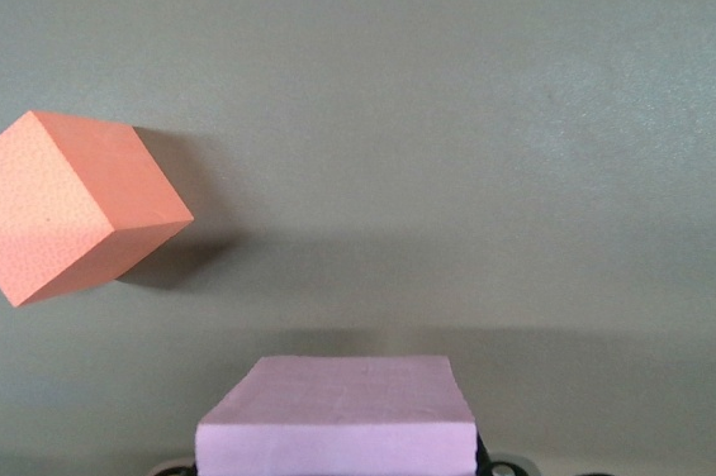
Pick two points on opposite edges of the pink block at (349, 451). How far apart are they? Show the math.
True span ≈ 6.3 cm
Endpoints: (195, 451), (474, 451)
Apparent span = 474 - 195 = 279 px
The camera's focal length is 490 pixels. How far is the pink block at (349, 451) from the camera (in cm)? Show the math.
Distance from the camera = focal length × true span / apparent span = 490 × 6.3 / 279 = 11.1 cm
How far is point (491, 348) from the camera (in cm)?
24.0
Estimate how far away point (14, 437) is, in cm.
28.1
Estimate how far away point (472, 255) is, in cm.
23.6
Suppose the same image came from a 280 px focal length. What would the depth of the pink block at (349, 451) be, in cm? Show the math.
Distance from the camera = focal length × true span / apparent span = 280 × 6.3 / 279 = 6.3 cm
